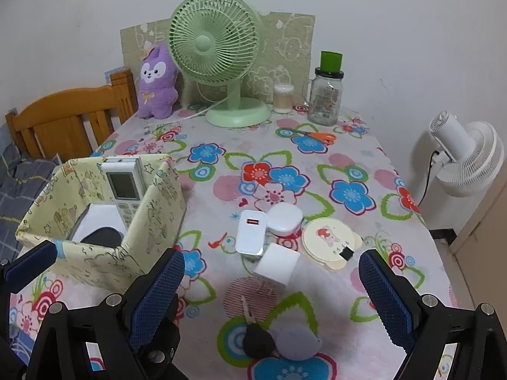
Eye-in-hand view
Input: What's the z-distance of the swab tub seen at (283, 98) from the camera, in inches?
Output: 23.4 in
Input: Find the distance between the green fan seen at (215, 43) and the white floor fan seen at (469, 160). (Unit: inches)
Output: 29.7 in
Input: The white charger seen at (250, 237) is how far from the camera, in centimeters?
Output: 23.4 cm
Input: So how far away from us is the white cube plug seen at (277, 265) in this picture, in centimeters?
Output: 24.4 cm
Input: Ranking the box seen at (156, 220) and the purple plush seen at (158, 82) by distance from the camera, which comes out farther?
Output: The purple plush
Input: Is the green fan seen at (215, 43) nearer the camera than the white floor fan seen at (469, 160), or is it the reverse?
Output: The green fan
